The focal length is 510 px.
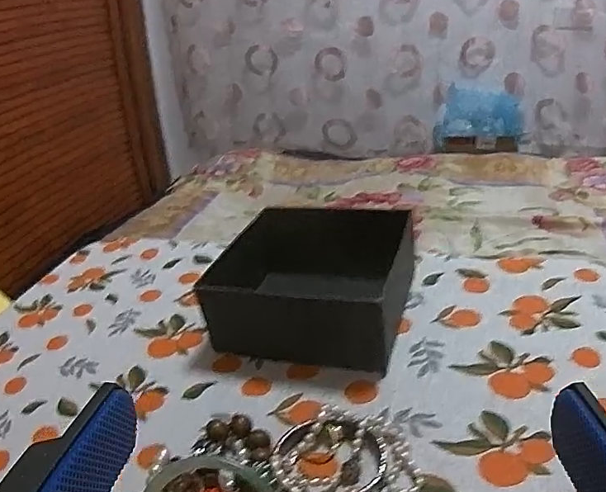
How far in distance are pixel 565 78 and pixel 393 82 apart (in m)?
0.747

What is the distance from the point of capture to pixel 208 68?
2273 mm

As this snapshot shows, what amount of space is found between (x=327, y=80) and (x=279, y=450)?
2.080 metres

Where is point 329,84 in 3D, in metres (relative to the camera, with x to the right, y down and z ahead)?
(0.111, -0.710, 2.163)

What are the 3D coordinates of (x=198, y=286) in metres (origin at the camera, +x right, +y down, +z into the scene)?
(-0.069, 0.027, 0.331)

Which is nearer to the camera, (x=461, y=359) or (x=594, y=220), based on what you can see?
(x=461, y=359)

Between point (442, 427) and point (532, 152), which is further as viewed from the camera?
point (532, 152)

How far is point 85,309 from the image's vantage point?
1.426 feet

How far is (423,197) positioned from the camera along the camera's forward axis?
129.6cm

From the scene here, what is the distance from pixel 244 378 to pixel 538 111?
6.626ft

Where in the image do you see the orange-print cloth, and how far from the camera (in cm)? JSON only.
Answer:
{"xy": [505, 465], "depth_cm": 23.3}

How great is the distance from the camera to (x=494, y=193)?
49.93 inches

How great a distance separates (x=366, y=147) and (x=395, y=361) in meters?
2.007

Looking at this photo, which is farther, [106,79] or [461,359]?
[106,79]

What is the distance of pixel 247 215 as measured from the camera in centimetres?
132.3

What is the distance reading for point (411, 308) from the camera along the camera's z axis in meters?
0.374

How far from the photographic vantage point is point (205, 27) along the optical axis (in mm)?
2185

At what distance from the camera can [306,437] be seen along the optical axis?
0.873 ft
